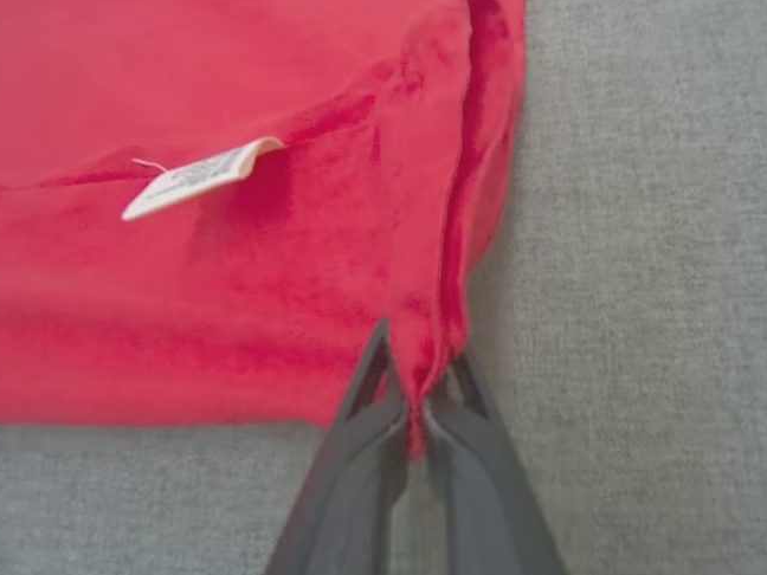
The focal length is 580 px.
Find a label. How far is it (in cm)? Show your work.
Position in the image: (201, 178)
Edges: (130, 202), (283, 145)
Size in the image = sqrt((283 - 130)**2 + (202 - 145)**2) = 163 px
Physical size ~ 4.3 cm
Distance = focal length * physical size / size in the image = 580 * 4.3 / 163 = 15.3 cm
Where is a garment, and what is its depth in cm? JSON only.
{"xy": [34, 199], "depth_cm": 17.4}
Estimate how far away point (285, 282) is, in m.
0.144
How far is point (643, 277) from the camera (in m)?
0.128
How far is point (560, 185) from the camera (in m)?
0.143
